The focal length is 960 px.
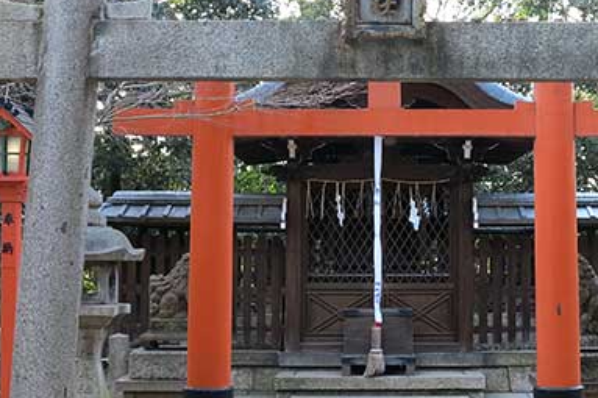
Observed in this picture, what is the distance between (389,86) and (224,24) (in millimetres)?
6331

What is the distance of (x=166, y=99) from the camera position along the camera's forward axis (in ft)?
31.1

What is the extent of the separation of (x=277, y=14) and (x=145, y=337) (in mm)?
8551

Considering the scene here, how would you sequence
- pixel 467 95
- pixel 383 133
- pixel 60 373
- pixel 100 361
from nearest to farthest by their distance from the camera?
pixel 60 373
pixel 100 361
pixel 383 133
pixel 467 95

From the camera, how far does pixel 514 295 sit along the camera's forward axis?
518 inches

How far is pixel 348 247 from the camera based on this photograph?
1349 centimetres

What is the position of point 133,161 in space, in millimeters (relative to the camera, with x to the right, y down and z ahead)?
(-3044, -693, 18254)

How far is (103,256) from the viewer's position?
25.0 feet

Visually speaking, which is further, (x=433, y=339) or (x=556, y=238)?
(x=433, y=339)

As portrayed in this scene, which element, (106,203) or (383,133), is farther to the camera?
(106,203)

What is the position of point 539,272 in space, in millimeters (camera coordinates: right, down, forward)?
(2073, 633, 8141)

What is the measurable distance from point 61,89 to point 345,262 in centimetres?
935

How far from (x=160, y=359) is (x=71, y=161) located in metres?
6.16

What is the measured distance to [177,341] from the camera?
11970mm

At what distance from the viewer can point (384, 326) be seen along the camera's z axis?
41.9 feet

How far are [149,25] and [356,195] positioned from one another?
365 inches

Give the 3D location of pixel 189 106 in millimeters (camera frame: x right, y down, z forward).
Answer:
(-909, -775, 8242)

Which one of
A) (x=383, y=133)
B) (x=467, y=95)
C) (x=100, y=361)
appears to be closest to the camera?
(x=100, y=361)

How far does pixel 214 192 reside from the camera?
8.31m

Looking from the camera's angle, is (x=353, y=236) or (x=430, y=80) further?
(x=353, y=236)

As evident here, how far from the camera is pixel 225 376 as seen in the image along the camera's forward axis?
8.34m

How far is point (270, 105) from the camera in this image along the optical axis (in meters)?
10.7

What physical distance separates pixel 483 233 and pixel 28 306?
9839mm
